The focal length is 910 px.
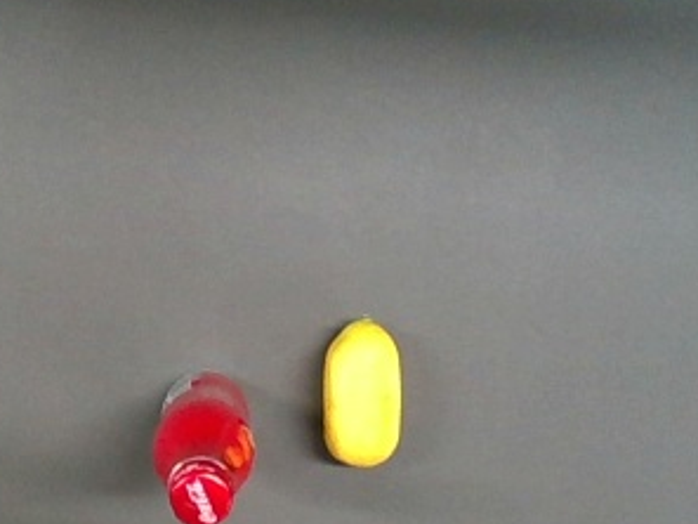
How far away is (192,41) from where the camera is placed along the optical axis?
0.548 meters

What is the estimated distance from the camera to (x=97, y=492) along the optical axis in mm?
549

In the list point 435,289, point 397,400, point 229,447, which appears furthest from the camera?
point 435,289

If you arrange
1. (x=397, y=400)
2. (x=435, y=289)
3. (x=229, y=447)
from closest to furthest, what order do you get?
(x=229, y=447) → (x=397, y=400) → (x=435, y=289)

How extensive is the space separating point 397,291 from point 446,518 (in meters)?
0.149

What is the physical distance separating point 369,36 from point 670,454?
1.061 ft

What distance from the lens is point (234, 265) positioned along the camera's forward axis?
0.557 m

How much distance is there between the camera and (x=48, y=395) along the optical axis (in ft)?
1.777

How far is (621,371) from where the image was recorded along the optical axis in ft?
1.963

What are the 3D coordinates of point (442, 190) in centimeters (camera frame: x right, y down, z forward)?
(5.4, -4.3, 57.6)

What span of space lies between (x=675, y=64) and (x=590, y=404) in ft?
0.696

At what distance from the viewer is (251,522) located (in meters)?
0.565

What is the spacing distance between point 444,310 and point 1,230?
27.7 cm

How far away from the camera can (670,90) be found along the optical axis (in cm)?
59.6

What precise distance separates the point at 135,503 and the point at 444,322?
0.737ft

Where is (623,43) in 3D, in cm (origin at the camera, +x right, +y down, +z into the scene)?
(16.1, -12.9, 59.0)

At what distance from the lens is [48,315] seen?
0.540 meters

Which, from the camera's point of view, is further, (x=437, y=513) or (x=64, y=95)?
(x=437, y=513)

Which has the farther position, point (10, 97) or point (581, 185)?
point (581, 185)

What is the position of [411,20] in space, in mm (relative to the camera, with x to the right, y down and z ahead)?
(34, -143, 569)

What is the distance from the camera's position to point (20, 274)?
0.536 meters

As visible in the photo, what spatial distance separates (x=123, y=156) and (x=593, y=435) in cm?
34.1

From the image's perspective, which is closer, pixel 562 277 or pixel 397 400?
pixel 397 400
